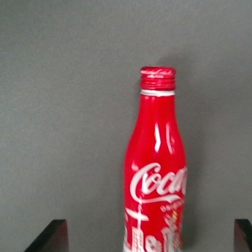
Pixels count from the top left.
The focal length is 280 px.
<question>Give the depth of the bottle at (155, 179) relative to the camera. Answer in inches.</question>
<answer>Around 7.7 in</answer>
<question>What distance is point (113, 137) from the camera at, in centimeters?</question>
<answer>Around 25.3 cm</answer>
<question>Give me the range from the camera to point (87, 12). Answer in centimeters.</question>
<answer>Around 23.4 cm</answer>
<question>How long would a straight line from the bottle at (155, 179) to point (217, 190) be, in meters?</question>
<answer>Around 0.093 m</answer>
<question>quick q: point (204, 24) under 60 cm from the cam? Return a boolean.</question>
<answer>True</answer>
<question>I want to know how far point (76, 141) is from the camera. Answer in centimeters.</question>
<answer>Around 25.6 cm</answer>
